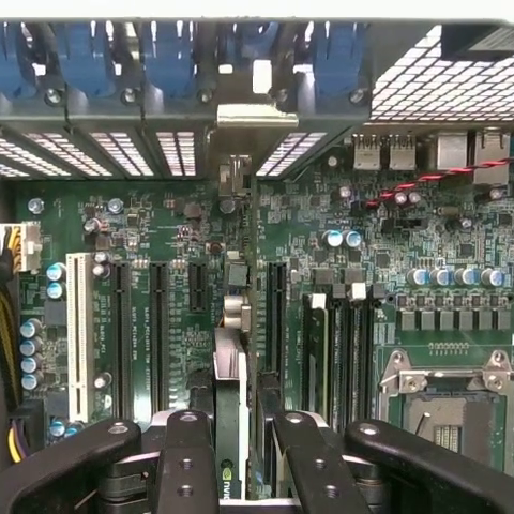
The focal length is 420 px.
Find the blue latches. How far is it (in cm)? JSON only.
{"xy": [167, 54], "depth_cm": 10.0}
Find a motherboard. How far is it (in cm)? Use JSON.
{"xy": [402, 245], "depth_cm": 22.6}
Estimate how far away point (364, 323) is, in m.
0.224
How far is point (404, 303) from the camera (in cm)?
22.6
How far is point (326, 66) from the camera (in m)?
0.102
